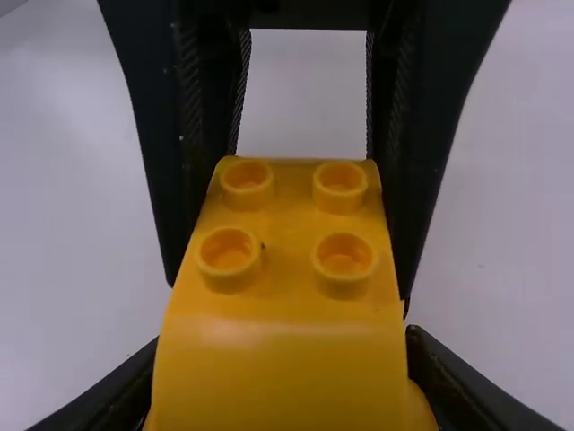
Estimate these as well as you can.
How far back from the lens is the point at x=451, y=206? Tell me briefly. 6 in, roughly.
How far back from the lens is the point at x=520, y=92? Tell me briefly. 8 in, roughly.
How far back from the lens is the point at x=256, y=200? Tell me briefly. 3 in, roughly.
